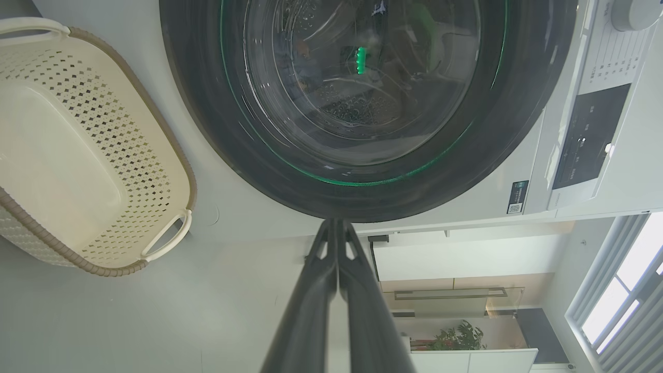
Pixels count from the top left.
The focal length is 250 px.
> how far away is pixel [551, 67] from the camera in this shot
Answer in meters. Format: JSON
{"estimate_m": 0.257}
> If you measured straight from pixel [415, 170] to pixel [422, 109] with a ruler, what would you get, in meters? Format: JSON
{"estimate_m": 0.083}
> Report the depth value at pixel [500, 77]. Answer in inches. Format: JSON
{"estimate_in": 11.3}
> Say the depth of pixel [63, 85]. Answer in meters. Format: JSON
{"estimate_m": 0.320}
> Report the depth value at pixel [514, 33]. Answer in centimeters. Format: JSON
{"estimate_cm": 26.0}
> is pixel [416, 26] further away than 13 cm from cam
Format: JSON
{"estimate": true}
